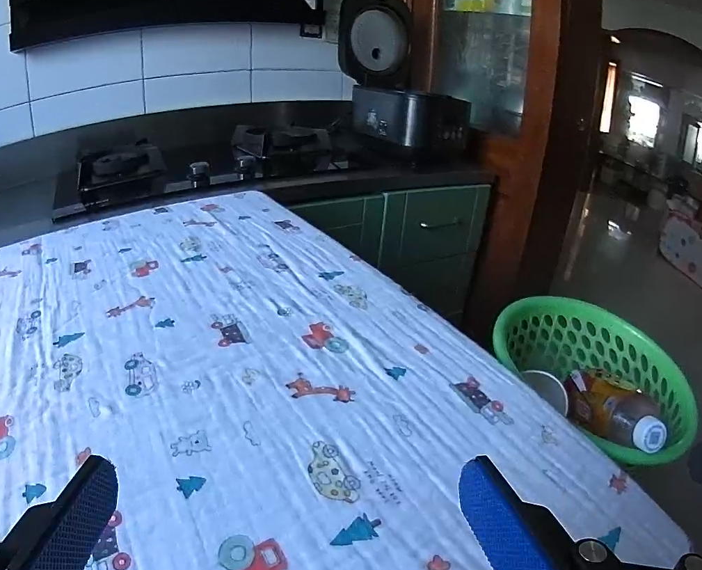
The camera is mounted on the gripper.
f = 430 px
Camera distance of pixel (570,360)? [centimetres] 54.5 centimetres.
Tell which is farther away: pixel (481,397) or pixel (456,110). Pixel (456,110), it's more distant.
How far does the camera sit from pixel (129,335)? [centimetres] I'd say 35.1 centimetres.
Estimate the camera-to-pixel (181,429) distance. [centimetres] The depth is 26.6 centimetres.
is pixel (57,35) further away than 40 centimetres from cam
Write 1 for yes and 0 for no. 1
